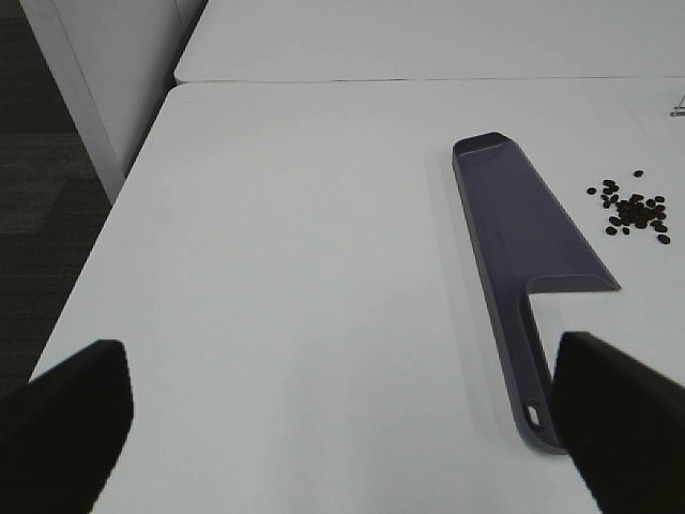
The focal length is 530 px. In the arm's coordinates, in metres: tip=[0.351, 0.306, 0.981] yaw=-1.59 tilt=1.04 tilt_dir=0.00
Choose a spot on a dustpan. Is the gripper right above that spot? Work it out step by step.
Dustpan: at (530, 251)
Spot straight below the gripper: below the image
Gap right in the image ≈ 0.163 m
Gap up in the image ≈ 0.223 m
Image right, in the arm's axes = (cos(yaw), sin(yaw)) = (cos(-1.59), sin(-1.59)) = (-0.019, -1.000)
Image up, in the arm's axes = (-sin(yaw), cos(yaw)) = (1.000, -0.019)
Move = gap right × image right + gap up × image up = 0.163 × (-0.019, -1.000) + 0.223 × (1.000, -0.019) = (0.220, -0.167) m
New position = tip + move = (0.351, 0.306) + (0.220, -0.167) = (0.571, 0.139) m
Distance to move = √(0.220² + (-0.167)²) = 0.276 m
Lined up (within 0.02 m)? 0.276 ≥ 0.02, so no
